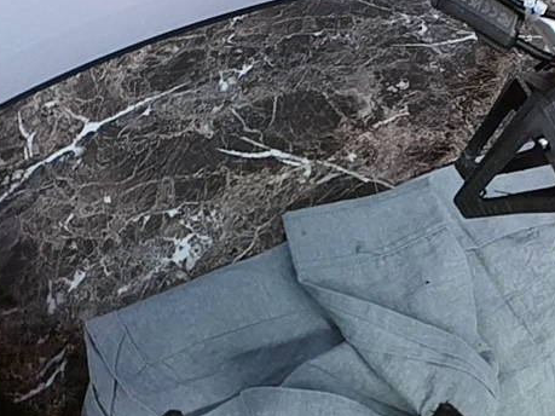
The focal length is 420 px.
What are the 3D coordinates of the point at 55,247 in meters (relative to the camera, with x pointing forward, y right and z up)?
(0.309, -0.184, -0.032)

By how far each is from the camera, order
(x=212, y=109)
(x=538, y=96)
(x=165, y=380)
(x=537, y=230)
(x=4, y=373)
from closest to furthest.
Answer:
(x=538, y=96) < (x=165, y=380) < (x=4, y=373) < (x=537, y=230) < (x=212, y=109)

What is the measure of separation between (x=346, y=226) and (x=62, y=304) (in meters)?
0.226

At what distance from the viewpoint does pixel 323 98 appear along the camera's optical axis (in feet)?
1.248

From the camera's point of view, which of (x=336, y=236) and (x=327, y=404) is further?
(x=336, y=236)

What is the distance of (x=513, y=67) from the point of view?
41.4 cm

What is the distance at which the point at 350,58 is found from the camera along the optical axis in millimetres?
407

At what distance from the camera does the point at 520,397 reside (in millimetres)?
251

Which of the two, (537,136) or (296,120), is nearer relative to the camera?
(537,136)

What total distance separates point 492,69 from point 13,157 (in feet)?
1.700

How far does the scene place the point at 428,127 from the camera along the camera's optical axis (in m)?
0.367

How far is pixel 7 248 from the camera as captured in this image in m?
0.308

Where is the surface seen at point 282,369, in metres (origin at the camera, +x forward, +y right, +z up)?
(0.255, 0.002, -0.104)

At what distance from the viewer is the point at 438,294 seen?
252 mm

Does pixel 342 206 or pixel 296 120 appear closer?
pixel 342 206

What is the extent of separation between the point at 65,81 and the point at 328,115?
0.921 feet

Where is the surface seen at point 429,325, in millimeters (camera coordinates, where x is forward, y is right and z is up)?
(231, 91, -71)

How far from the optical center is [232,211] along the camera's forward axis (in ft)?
1.070

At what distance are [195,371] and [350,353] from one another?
0.098m

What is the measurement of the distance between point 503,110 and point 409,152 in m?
0.117

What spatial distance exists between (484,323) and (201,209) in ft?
0.776

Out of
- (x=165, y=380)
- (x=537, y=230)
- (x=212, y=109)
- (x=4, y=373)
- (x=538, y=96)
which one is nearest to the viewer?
(x=538, y=96)

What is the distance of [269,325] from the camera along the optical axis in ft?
0.890
